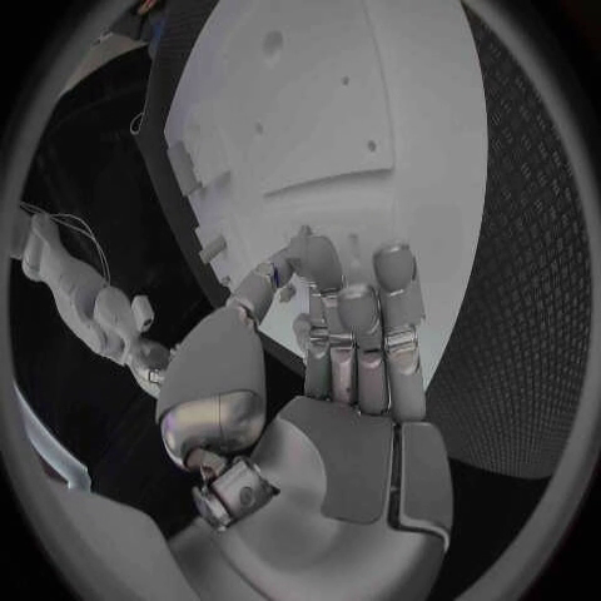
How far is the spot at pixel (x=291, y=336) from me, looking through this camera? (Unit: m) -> Its depth is about 0.283 m.
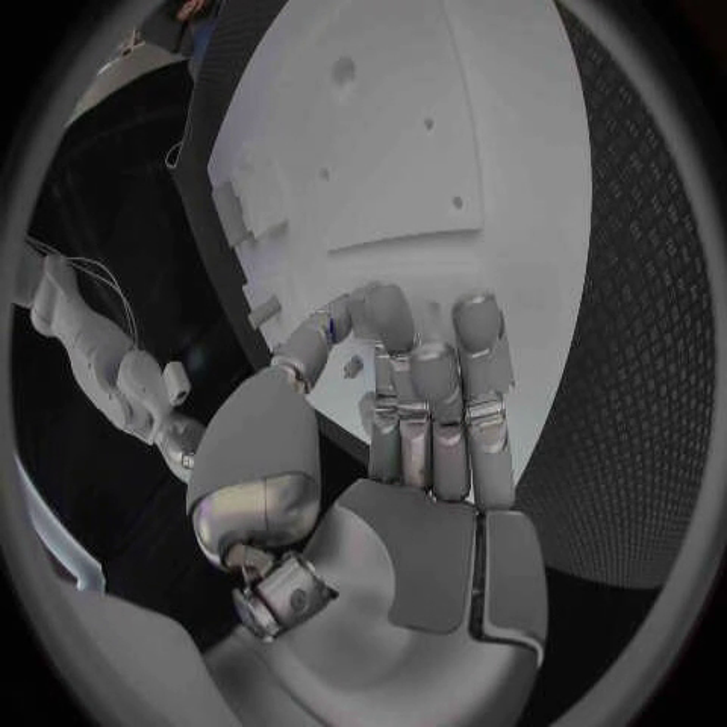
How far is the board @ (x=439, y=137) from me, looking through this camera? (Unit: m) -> Its depth is about 0.067 m.
